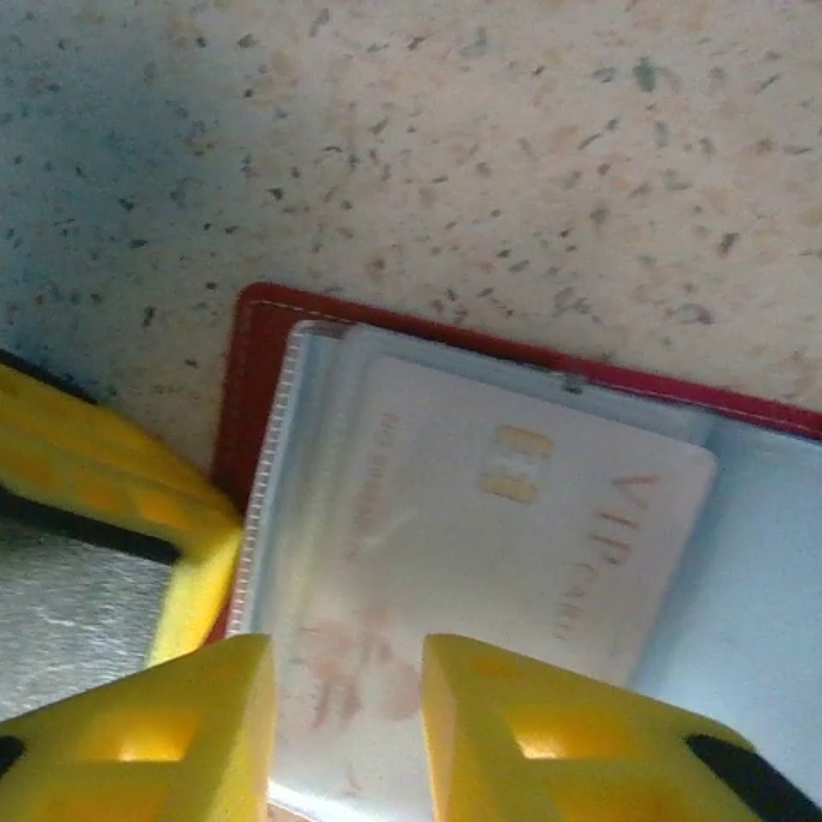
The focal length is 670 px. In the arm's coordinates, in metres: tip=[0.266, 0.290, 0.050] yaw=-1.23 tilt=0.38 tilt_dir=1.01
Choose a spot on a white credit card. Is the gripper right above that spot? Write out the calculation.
White credit card: pixel (512, 521)
Spot straight below the gripper: (380, 597)
Gap right in the image ~ 0.021 m
Gap up in the image ~ 0.015 m
Image right, in the arm's axes = (cos(yaw), sin(yaw)) = (cos(-1.23), sin(-1.23)) = (0.334, -0.942)
Image up, in the arm's axes = (-sin(yaw), cos(yaw)) = (0.942, 0.334)
Move = gap right * image right + gap up * image up = 0.021 * (0.334, -0.942) + 0.015 * (0.942, 0.334) = (0.021, -0.015) m
New position = tip + move = (0.266, 0.290) + (0.021, -0.015) = (0.287, 0.275) m
Length of the move = sqrt(0.021**2 + (-0.015)**2) = 0.026 m
Lined up (within 0.02 m)? 0.026 >= 0.02, so no
